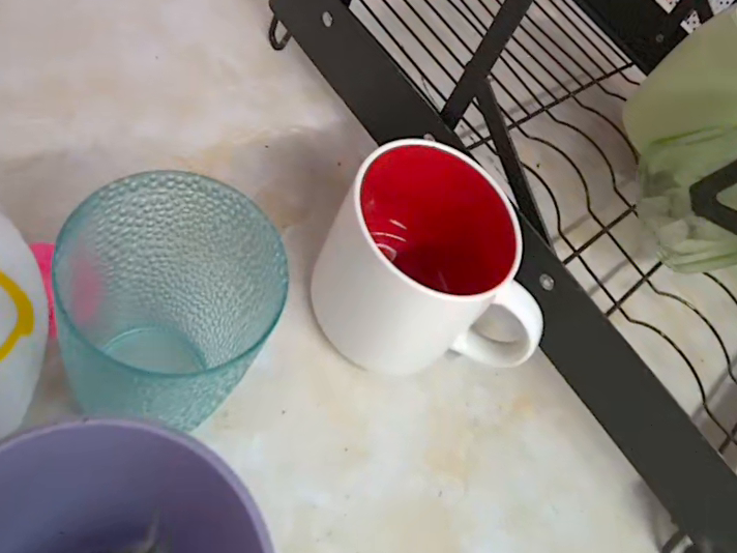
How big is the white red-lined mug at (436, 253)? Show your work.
Real size: about 9.9 cm
Endpoints: (315, 264), (521, 247)
Size in the image = sqrt((521 - 315)^2 + (264 - 247)^2) = 207 px
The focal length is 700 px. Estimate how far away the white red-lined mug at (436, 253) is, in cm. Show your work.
Depth = focal length * real size / size in the image = 700 * 9.9 / 207 = 33.5 cm
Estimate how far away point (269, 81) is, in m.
0.443
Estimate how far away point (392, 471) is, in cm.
33.1
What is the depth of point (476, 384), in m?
0.375
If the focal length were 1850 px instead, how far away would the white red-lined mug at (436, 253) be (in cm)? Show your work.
Depth = focal length * real size / size in the image = 1850 * 9.9 / 207 = 88.5 cm
